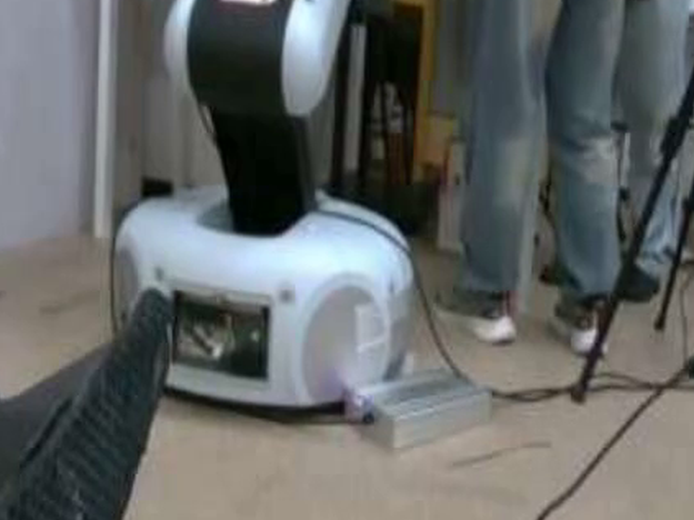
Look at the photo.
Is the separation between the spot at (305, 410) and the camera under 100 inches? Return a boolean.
True
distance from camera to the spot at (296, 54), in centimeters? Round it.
123 centimeters.
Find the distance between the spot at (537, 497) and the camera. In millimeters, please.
1163 millimeters.
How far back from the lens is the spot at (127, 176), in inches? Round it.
96 inches.
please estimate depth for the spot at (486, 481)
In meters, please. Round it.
1.20 meters.
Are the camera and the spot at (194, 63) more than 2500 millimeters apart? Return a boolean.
False
